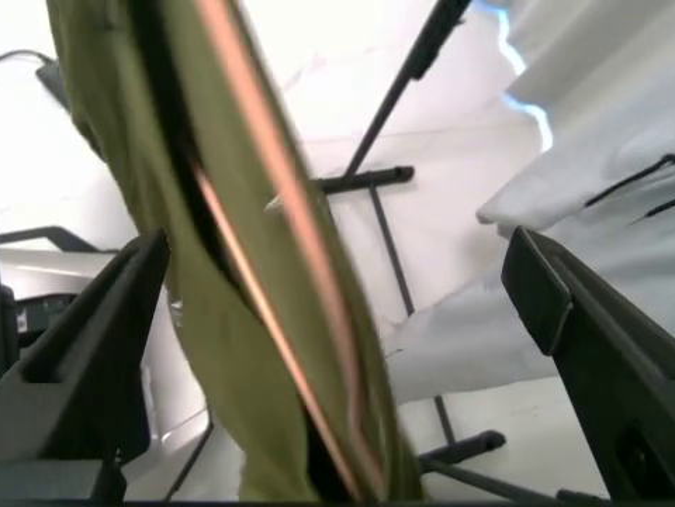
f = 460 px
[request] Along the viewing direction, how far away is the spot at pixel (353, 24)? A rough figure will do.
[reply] Somewhere near 146 centimetres.
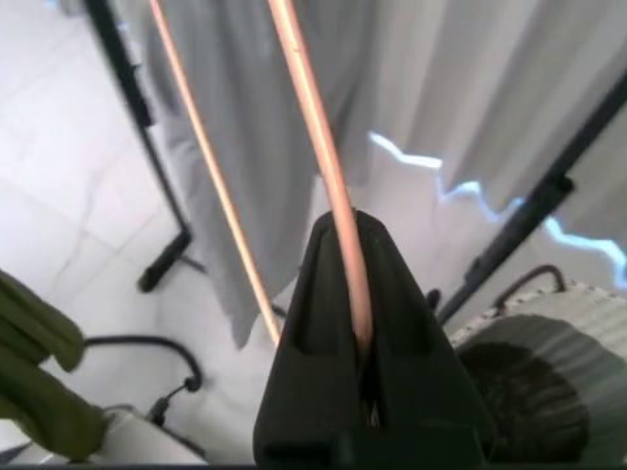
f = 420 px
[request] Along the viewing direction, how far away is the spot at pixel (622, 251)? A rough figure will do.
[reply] Somewhere near 129 centimetres.
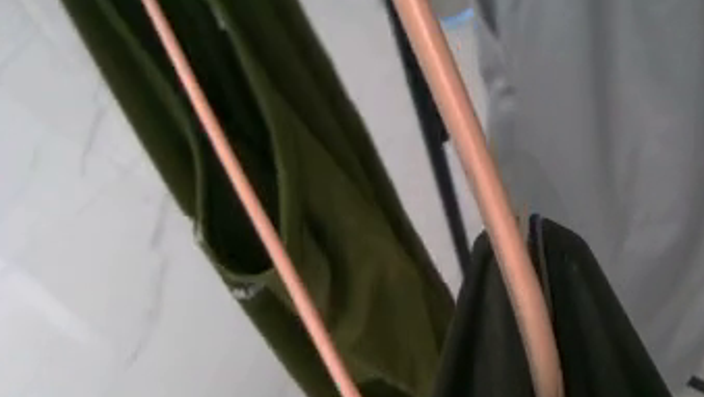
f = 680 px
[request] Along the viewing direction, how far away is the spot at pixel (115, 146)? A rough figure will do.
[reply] Somewhere near 183 centimetres.
